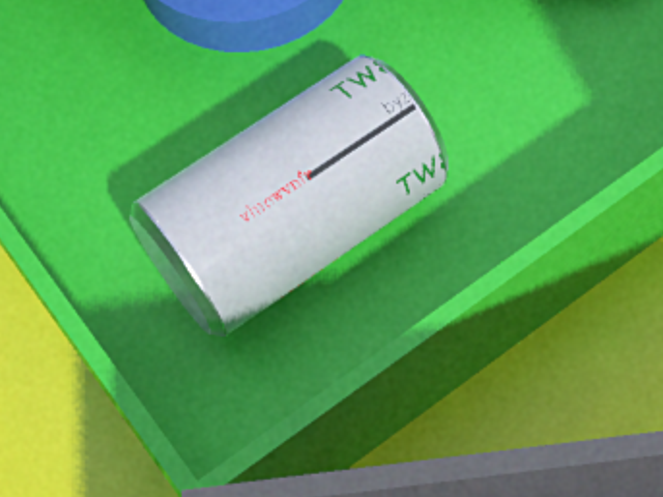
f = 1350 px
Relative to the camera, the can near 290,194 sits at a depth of 53.5 cm.
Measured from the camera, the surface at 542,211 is 59.3 cm away.
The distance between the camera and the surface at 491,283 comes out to 50.1 cm.
